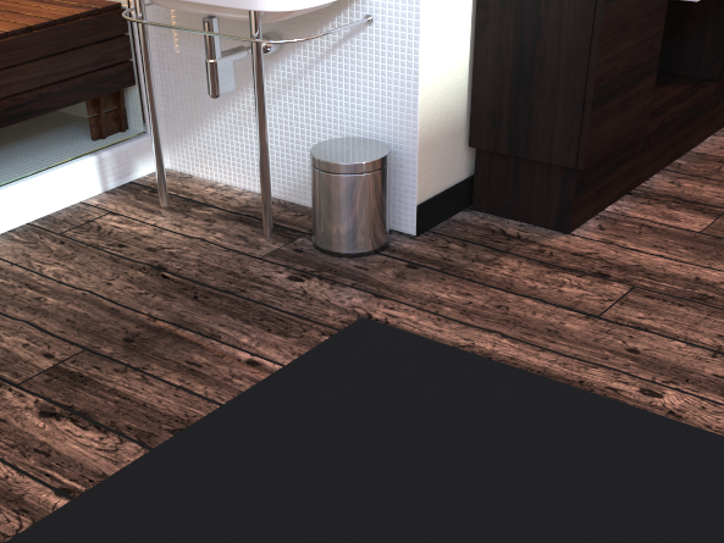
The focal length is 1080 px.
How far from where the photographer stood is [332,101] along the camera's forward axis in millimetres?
3120

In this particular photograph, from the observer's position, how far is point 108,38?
336 cm

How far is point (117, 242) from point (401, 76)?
94 centimetres

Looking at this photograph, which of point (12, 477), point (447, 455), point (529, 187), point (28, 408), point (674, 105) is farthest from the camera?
point (674, 105)

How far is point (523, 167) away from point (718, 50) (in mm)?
1027

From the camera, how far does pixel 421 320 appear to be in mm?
2677

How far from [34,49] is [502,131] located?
1367 mm

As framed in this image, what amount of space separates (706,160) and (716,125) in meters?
0.28

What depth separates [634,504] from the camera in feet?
2.55

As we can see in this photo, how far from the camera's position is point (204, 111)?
3448mm

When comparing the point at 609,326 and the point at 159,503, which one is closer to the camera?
the point at 159,503

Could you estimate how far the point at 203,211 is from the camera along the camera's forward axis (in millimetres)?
3320

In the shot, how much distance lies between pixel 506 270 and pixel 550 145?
38cm

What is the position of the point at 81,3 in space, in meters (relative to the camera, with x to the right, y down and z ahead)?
(-0.84, -0.80, 3.24)

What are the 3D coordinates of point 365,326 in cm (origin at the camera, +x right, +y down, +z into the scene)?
(0, 5, 102)

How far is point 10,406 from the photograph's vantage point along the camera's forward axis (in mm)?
2328

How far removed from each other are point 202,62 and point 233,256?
2.32ft

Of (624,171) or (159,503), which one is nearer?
(159,503)

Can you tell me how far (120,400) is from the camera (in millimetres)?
2349

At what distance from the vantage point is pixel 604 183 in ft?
10.6

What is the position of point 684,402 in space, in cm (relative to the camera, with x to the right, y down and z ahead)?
(69, 28, 234)

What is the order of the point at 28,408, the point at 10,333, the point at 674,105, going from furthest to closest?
the point at 674,105
the point at 10,333
the point at 28,408
